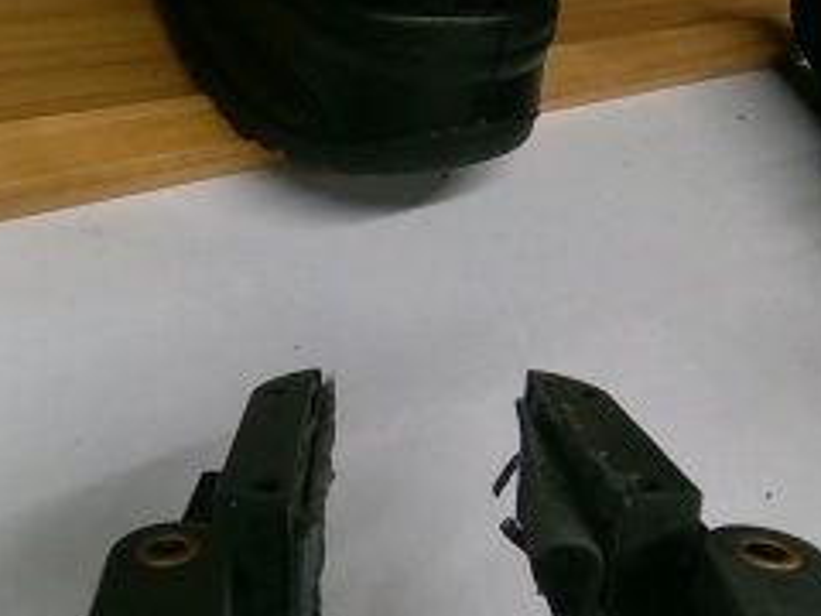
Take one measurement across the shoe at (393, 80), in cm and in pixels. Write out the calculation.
Physical span ≈ 8.5 cm
Edge pixels: (200, 80), (538, 80)
Apparent span = 538 - 200 = 338 px
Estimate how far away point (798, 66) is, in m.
0.318
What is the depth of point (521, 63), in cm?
17.0
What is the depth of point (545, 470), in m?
0.094
